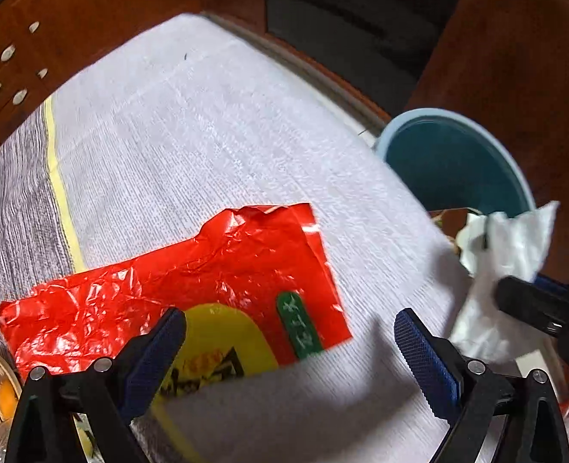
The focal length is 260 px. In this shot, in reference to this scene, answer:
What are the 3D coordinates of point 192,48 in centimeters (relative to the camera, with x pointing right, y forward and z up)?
(-9.3, 20.6, 18.3)

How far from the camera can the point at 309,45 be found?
689mm

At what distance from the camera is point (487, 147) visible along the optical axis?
253mm

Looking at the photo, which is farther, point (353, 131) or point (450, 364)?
point (353, 131)

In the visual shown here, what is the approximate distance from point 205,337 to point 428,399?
10.7 cm

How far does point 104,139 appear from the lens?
170 millimetres

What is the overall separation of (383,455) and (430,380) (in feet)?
0.275

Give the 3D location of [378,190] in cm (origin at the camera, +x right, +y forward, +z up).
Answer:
(5.8, 15.5, 2.5)

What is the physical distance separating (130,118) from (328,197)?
17.1 centimetres

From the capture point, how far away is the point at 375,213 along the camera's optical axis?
0.150 m

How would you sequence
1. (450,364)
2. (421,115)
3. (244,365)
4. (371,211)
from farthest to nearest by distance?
(421,115) → (371,211) → (244,365) → (450,364)

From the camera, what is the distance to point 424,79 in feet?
1.543

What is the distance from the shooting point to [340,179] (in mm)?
157

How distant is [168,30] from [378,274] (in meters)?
0.339

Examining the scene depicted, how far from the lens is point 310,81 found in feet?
2.729

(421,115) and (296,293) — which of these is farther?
(421,115)

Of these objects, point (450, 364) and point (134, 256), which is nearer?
point (450, 364)

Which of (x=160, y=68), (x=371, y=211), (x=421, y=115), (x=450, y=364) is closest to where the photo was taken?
(x=450, y=364)

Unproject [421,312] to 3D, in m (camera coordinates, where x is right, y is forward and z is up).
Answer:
(0.078, 0.131, -0.046)

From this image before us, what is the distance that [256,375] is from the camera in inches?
4.76

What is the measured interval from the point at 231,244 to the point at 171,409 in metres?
0.101

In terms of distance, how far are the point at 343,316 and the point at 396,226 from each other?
62 millimetres

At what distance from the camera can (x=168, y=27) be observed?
228mm
